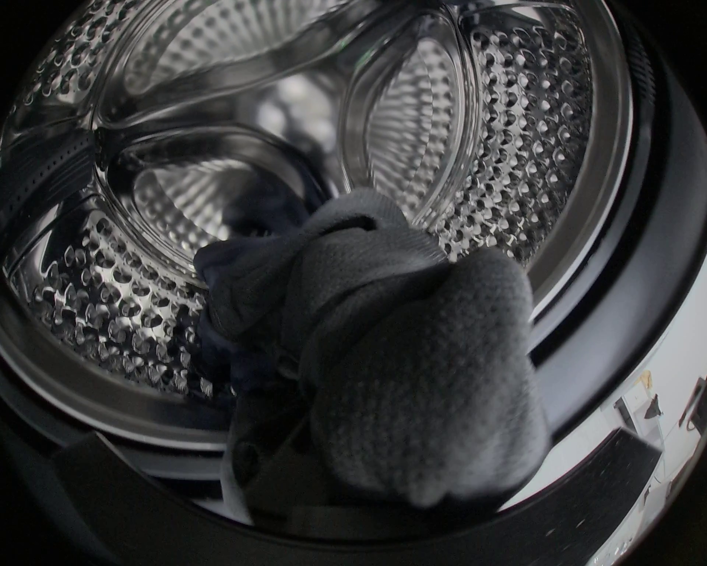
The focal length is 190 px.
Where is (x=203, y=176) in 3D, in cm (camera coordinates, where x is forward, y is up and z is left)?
(16.9, 12.2, 17.4)

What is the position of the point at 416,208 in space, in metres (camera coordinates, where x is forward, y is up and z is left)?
(0.305, 0.124, -0.107)

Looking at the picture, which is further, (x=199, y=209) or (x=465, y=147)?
(x=465, y=147)

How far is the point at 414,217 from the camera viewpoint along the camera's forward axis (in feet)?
1.02

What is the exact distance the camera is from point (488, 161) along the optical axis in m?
0.21

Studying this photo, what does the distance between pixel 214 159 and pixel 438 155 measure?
0.31 metres

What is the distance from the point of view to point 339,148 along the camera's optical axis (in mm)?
181

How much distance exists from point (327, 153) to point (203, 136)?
130mm

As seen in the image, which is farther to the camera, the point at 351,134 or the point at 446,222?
the point at 446,222

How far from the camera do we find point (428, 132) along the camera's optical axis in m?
0.23

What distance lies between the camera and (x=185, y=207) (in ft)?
0.59

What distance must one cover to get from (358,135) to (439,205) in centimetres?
18.9

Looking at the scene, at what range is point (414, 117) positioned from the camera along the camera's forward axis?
0.656ft

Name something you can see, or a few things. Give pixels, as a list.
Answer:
- perforated drum (516,148)
- dark garment (411,368)

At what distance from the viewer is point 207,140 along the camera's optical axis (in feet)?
0.43

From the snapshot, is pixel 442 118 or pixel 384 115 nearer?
pixel 384 115

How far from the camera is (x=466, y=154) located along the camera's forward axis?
237 mm

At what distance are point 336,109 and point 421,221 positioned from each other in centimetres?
22.2
